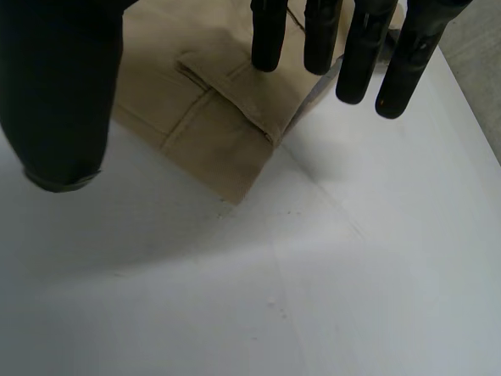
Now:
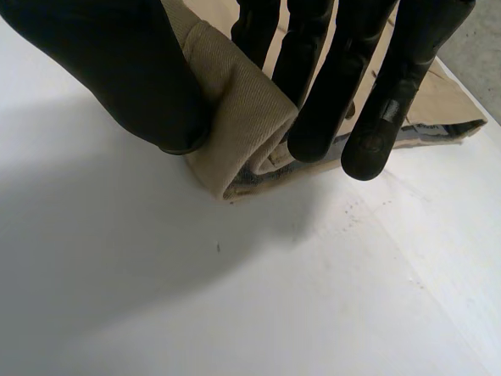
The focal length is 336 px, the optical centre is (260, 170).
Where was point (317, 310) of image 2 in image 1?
[98, 285]
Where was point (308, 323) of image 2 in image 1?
[71, 294]
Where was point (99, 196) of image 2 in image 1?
out of view
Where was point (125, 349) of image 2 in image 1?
out of view
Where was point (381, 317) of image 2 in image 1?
[193, 326]
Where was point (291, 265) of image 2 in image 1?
[94, 225]
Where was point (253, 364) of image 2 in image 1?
out of view
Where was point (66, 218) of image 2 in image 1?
out of view
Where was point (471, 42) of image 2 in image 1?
out of view
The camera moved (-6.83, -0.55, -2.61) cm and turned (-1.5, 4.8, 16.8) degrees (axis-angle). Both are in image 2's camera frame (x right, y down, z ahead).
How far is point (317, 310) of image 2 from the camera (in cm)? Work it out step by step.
In image 1: (98, 285)
Lens distortion: small
With the camera's turn undone = (98, 285) rotated by (1.5, -4.8, -16.8) degrees = (105, 327)
Parallax in x = 105 - 317 = -212 px
Pixels from centre = 105 - 260 = -155 px
Depth = (focal length * move right - pixels from centre * move ahead) / parallax = (336 * (-6.83) - (-155) * (-2.61)) / (-212) = (-2294.88 - 404.55) / (-212) = -2699.43 / (-212) = 12.7 cm
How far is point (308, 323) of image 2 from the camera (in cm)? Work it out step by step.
In image 1: (71, 294)
Lens distortion: small
With the camera's turn undone = (71, 294) rotated by (1.5, -4.8, -16.8) degrees = (80, 345)
Parallax in x = 80 - 308 = -228 px
Pixels from centre = 80 - 260 = -180 px
Depth = (focal length * move right - pixels from centre * move ahead) / parallax = (336 * (-6.83) - (-180) * (-2.61)) / (-228) = (-2294.88 - 469.8) / (-228) = -2764.68 / (-228) = 12.1 cm
